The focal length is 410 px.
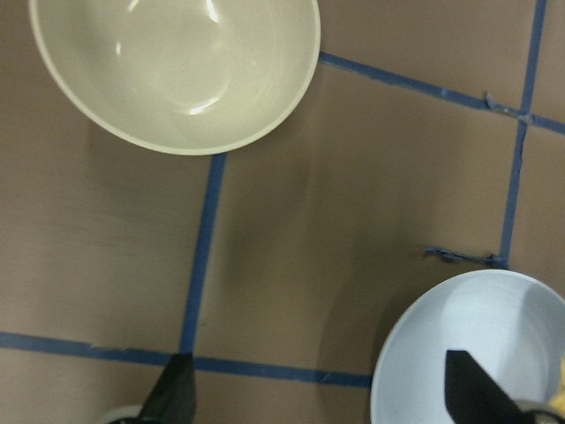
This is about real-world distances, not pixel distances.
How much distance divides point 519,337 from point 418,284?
0.347ft

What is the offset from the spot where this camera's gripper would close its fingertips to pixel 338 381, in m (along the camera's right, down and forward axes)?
(0.028, 0.069, 0.150)

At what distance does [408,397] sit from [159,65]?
30.5 cm

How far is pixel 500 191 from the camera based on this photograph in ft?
1.131

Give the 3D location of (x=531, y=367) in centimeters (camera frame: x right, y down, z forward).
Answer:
(21.0, 13.1, 34.7)

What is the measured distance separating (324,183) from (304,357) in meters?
0.131

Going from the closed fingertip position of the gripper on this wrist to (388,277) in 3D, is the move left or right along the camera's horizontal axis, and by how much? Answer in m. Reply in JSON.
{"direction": "right", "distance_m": 0.069}

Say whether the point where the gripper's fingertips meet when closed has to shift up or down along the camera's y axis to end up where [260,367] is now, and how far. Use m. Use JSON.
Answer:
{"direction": "down", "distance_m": 0.054}

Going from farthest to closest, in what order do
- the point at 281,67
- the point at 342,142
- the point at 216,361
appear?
the point at 342,142 → the point at 216,361 → the point at 281,67

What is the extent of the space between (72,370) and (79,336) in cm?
2.3

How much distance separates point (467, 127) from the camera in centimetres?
33.8

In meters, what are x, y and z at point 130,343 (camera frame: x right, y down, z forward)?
(-0.105, 0.088, 0.278)

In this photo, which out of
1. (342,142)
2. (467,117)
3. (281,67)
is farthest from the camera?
(467,117)

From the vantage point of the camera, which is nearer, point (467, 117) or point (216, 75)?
point (216, 75)

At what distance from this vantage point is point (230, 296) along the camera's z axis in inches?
11.55

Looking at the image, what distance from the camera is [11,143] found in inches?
10.36

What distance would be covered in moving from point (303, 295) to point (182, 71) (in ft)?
0.593

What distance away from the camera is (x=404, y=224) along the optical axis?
324mm

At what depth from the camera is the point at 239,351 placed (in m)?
0.294

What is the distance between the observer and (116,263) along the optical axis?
0.277 m

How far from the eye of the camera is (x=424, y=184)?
32.8 centimetres

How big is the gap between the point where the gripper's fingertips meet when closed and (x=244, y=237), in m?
0.148

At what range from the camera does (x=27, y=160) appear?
0.870 feet

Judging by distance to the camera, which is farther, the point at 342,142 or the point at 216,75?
the point at 342,142

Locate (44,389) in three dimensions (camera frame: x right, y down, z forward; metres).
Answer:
(-0.157, 0.115, 0.266)

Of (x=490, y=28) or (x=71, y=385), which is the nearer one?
(x=71, y=385)

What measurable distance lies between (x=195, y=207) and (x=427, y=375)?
0.732ft
